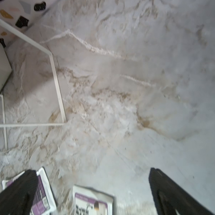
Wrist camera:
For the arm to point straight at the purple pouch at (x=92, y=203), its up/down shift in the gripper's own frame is 18.2 cm down.
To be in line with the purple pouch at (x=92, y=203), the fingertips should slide 0.5 cm to the left.
